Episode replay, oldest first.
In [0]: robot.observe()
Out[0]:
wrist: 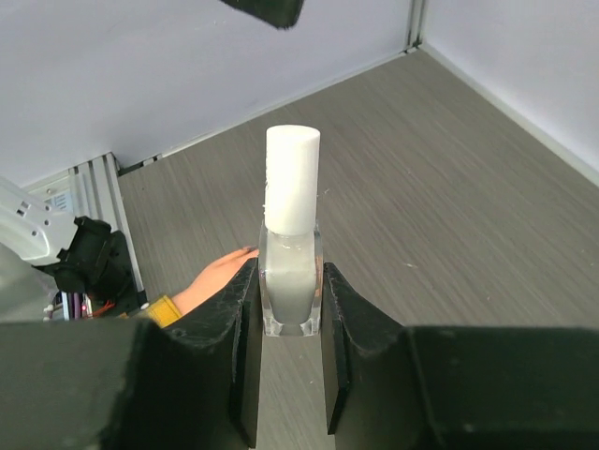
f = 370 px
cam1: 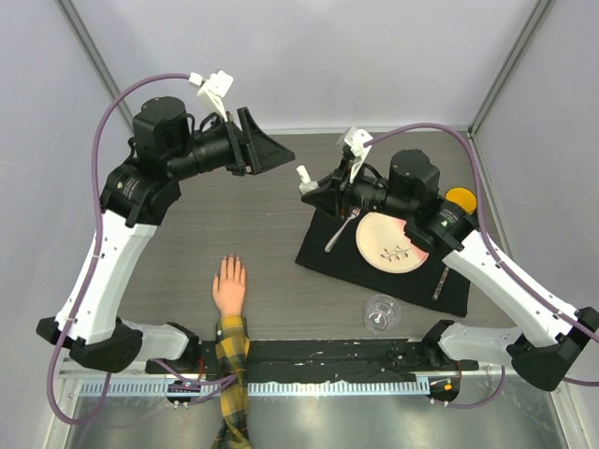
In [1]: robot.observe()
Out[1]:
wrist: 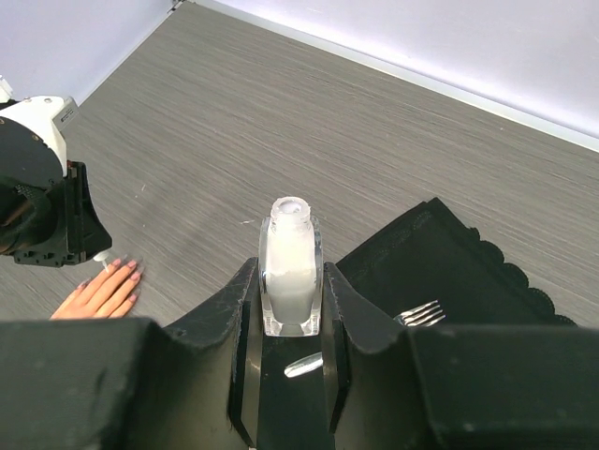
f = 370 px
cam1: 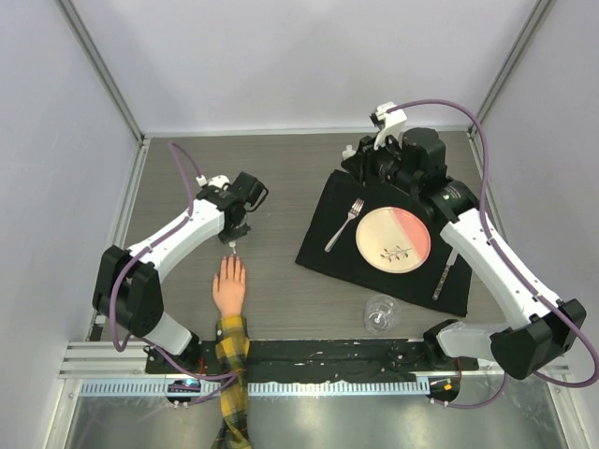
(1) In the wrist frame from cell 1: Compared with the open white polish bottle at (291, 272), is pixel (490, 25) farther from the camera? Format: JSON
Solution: {"value": true}
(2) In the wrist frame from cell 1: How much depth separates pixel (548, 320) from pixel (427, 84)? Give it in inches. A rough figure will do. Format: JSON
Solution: {"value_in": 6}
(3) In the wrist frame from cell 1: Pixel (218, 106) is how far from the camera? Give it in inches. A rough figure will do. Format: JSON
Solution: {"value_in": 24}
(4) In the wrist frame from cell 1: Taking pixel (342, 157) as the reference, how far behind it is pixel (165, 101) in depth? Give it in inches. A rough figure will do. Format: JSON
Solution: {"value_in": 4}
